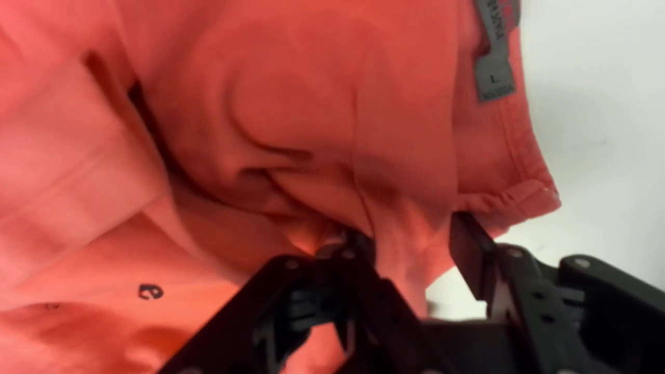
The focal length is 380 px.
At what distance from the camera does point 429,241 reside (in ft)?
0.538

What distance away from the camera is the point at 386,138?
137mm

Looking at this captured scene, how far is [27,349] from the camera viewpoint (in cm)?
17.5

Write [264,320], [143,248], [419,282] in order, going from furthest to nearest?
[419,282] → [143,248] → [264,320]

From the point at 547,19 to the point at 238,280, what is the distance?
14.6 centimetres

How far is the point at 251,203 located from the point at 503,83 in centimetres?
10.5

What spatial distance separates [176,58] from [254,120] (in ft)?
0.100

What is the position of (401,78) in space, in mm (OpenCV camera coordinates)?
(23, -37, 129)

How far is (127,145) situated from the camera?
12.0 cm

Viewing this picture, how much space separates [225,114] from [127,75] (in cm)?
3.2

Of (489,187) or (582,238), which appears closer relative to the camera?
(489,187)

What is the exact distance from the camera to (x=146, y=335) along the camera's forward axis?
0.620 feet

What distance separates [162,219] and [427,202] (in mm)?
99

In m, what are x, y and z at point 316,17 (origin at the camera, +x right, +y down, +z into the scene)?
(-0.006, -0.054, 0.121)

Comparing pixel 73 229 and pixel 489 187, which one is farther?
pixel 489 187

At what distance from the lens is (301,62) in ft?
0.414

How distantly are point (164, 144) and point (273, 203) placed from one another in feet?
0.148

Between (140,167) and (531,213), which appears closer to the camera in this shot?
(140,167)

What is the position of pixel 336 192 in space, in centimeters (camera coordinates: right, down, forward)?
(0.1, 0.2, 14.8)

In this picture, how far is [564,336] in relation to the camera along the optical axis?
80mm

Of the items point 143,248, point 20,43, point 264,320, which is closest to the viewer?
point 264,320

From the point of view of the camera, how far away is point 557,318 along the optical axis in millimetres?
88

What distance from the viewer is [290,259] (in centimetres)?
11.9
